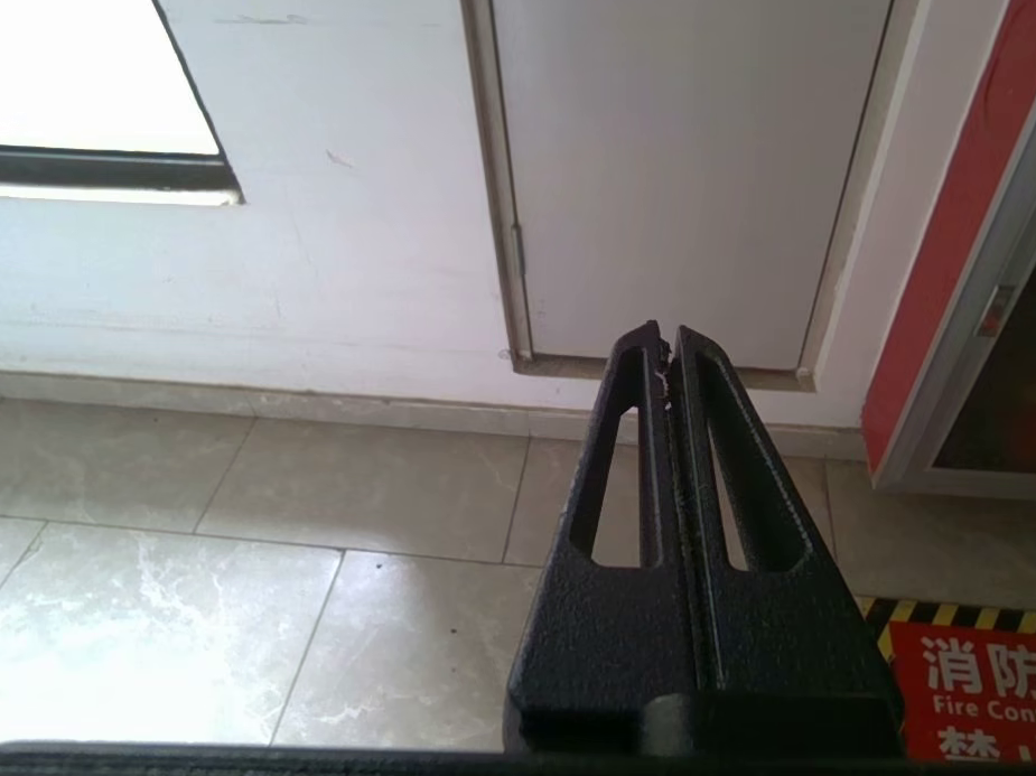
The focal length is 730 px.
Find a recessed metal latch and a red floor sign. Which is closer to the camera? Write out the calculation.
Recessed metal latch: at (1000, 298), depth ~ 92.4 cm
Red floor sign: at (1016, 695), depth ~ 113.4 cm
Depths: 92.4 < 113.4
Closer: recessed metal latch
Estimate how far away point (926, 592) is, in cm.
125.6
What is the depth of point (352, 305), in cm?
130.1
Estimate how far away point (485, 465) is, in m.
1.453
